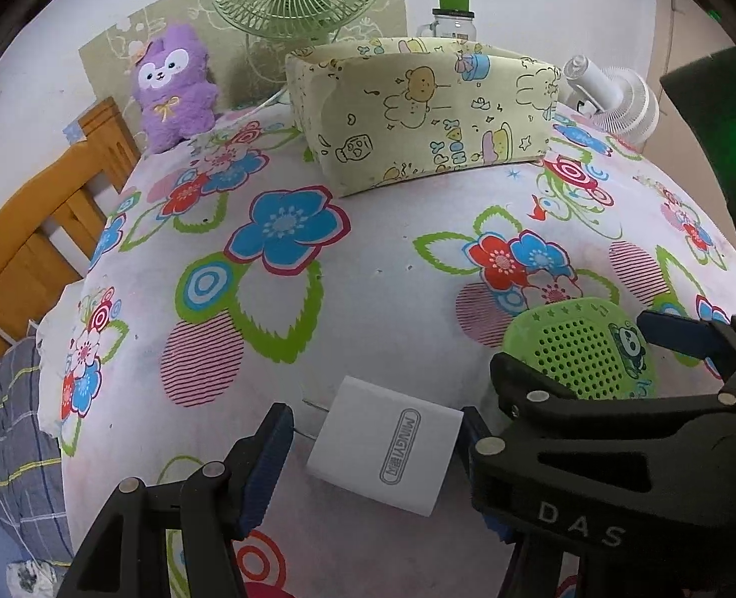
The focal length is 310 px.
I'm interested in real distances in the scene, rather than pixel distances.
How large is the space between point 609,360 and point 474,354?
0.237 feet

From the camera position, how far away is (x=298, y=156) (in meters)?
0.269

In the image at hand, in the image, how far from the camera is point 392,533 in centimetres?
9.4

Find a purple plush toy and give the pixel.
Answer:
[174, 83]

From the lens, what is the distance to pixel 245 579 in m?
0.082

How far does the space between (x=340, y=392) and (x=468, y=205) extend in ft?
0.517

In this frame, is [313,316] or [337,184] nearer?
[313,316]

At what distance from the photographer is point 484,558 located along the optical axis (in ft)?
0.271

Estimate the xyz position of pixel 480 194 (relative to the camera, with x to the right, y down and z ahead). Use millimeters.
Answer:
(82, -79, 208)

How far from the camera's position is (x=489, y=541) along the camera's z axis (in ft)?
0.284

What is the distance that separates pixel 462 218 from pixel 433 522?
0.175m

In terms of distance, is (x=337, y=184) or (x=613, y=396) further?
(x=337, y=184)

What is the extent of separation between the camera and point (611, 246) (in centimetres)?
17.1

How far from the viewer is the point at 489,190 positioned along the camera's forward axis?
210 millimetres

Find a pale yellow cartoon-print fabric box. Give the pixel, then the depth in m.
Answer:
(418,113), 0.172 m

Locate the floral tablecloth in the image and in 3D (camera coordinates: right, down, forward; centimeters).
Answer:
(368, 290), at (0.0, -0.5, 16.4)

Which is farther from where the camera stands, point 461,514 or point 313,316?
point 313,316

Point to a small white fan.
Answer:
[614, 104]

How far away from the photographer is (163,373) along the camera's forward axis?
0.145 metres

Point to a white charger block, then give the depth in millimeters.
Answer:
(385,442), 95 millimeters

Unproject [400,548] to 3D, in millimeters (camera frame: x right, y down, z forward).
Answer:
(13, 96, 90)

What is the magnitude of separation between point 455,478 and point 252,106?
0.568m

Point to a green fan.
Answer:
(293, 8)
